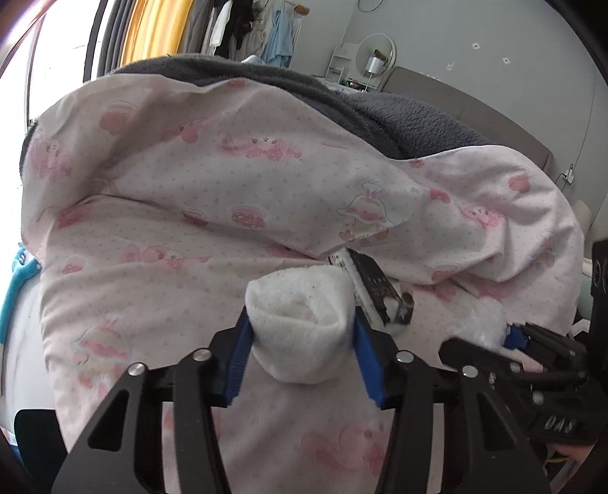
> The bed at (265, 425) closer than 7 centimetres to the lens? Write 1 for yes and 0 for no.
0
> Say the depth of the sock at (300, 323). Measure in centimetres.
I'd estimate 10.3 centimetres.
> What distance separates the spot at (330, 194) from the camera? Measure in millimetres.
196 millimetres or so.
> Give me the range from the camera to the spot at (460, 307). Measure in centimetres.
It's roughly 22.2 centimetres from the lens.
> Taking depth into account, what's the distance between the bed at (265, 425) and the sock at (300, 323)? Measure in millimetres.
~60 millimetres
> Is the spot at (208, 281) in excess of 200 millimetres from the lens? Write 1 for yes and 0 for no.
0
